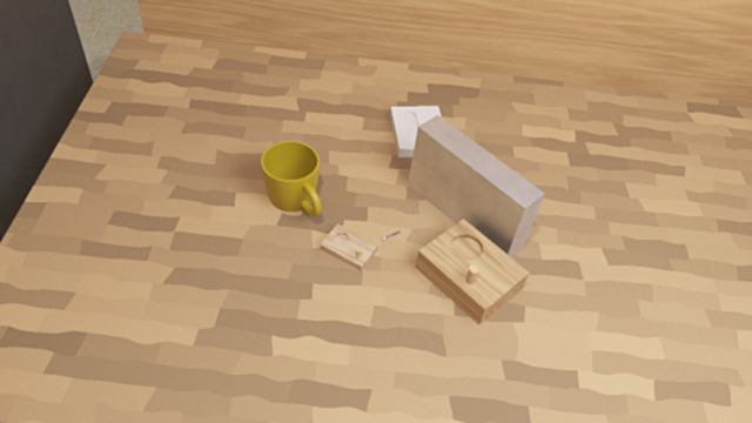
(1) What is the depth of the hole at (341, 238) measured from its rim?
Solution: 0.4 centimeters
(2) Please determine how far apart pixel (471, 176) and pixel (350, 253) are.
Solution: 17.8 centimeters
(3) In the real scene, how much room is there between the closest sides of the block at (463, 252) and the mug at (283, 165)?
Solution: 13.4 centimeters
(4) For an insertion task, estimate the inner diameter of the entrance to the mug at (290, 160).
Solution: 6.9 centimeters
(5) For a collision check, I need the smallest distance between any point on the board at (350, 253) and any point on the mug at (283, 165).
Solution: 2.6 centimeters
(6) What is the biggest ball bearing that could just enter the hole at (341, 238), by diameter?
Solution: 2.0 centimeters
